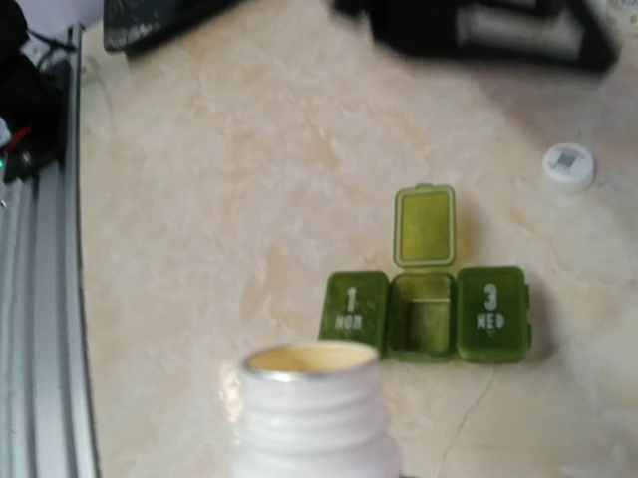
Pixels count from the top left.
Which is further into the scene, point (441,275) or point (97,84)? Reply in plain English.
Of point (441,275) and point (97,84), the camera is farther from point (97,84).
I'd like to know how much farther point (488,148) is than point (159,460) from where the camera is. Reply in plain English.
Depth-wise, point (488,148) exceeds point (159,460) by 4.1 centimetres.
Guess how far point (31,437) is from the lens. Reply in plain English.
In this image, the depth of point (31,437) is roughly 26.7 centimetres.
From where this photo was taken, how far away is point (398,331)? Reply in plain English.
The distance between the lens and point (398,331) is 21.7 centimetres.
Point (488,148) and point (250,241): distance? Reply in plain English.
The distance separating point (488,148) and point (250,241) is roughly 14.7 centimetres.
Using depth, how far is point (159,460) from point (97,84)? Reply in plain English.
Measured point to point, point (159,460) and point (97,84) are 40.6 centimetres apart.
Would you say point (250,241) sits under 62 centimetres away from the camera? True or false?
True.
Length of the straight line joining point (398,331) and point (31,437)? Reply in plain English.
The estimated distance from point (31,437) to point (398,331) is 22.4 centimetres.
